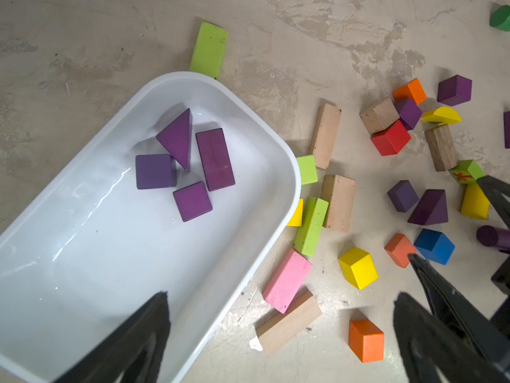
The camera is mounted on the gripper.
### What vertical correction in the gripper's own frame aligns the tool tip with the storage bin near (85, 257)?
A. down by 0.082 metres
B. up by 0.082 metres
A. down by 0.082 metres

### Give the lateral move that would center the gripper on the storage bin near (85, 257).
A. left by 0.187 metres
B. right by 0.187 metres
A. left by 0.187 metres

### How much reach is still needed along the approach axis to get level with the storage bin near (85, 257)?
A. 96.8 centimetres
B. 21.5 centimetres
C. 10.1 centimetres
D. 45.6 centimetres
C. 10.1 centimetres

